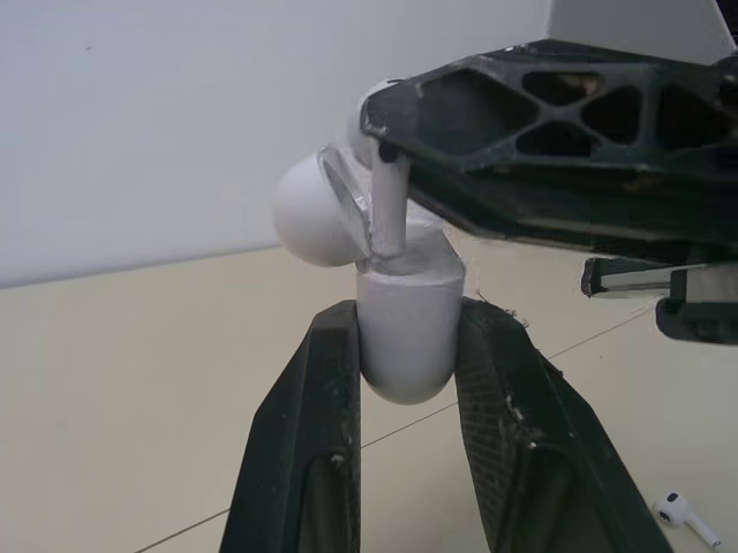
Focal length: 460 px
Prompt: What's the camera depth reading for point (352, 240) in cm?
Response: 7.6 cm

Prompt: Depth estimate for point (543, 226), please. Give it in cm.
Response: 7.0 cm

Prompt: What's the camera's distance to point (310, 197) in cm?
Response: 7.4 cm

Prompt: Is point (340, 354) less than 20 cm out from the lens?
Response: yes

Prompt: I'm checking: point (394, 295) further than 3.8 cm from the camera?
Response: yes

